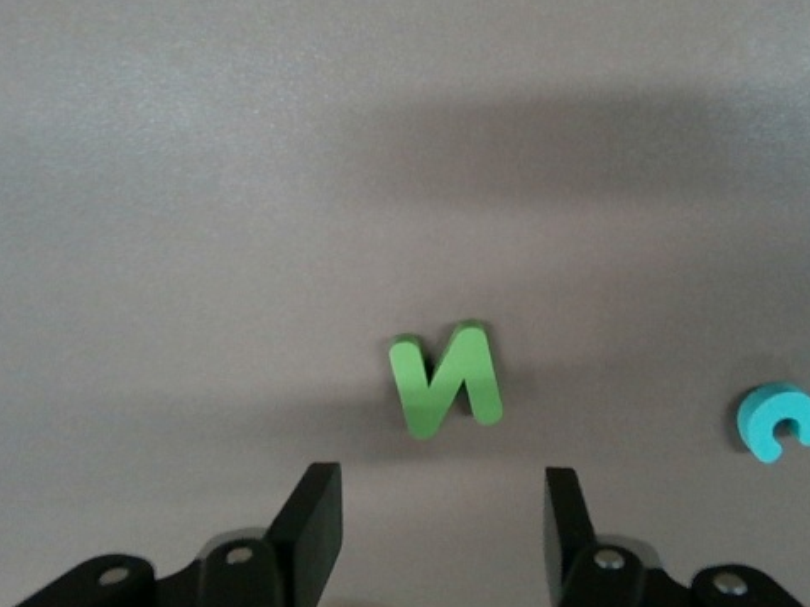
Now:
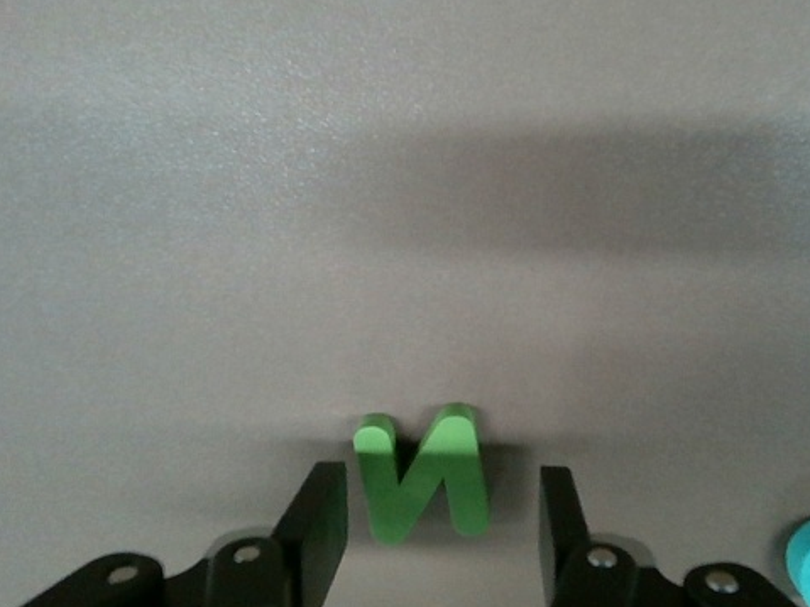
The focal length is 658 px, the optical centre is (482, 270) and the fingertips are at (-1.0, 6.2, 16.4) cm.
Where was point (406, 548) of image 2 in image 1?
[435, 439]
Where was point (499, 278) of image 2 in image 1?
[498, 215]
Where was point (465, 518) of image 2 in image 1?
[483, 410]
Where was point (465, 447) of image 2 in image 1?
[480, 354]
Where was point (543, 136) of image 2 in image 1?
[526, 97]
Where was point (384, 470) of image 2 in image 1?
[416, 376]
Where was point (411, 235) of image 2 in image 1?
[424, 185]
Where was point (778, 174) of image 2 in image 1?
[712, 117]
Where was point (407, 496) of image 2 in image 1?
[435, 396]
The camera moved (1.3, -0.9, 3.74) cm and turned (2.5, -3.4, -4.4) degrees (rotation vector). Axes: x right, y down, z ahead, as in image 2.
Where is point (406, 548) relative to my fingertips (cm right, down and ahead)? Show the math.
In image 1: (435, 439)
Lens distortion: small
Without the rotation = (435, 439) rotated by (-2.5, 3.4, 4.4) degrees = (460, 467)
Parallax in y = 467 - 548 = -81 px
Pixels from centre = 467 - 270 = 197 px
Depth = (focal length · move down - pixels from centre · move ahead) / parallax = (658 · (-0.9) - 197 · 3.74) / (-81) = (-592.2 - 736.78) / (-81) = -1328.98 / (-81) = 16.4 cm
Right of the camera = (x - centre x) · depth / focal length = (406 - 482) · 16.4 / 658 = -1.9 cm
Down from the camera = (y - centre y) · depth / focal length = (548 - 270) · 16.4 / 658 = 6.9 cm
From the fingertips = (right, down, depth) - fingertips = (-1.9, 6.9, 16.4) - (-1.0, 6.2, 16.4) = (-0.9, 0.7, 0.0) cm
Would the fingertips close on that exact spot? yes
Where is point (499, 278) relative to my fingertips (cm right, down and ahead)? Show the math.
In image 1: (498, 215)
Lens distortion: small
Without the rotation = (498, 215) rotated by (-2.5, 3.4, 4.4) degrees = (540, 247)
Parallax in x = 540 - 499 = 41 px
Pixels from centre = 540 - 482 = 58 px
Depth = (focal length · move right - pixels from centre · move ahead) / parallax = (658 · 1.3 - 58 · 3.74) / 41 = (855.4 - 216.92) / 41 = 638.48 / 41 = 15.6 cm
Right of the camera = (x - centre x) · depth / focal length = (499 - 482) · 15.6 / 658 = 0.4 cm
Down from the camera = (y - centre y) · depth / focal length = (278 - 270) · 15.6 / 658 = 0.2 cm
From the fingertips = (right, down, depth) - fingertips = (0.4, 0.2, 15.6) - (-1.0, 6.2, 16.4) = (1.4, -6.0, -0.8) cm
Would the fingertips close on that exact spot? no
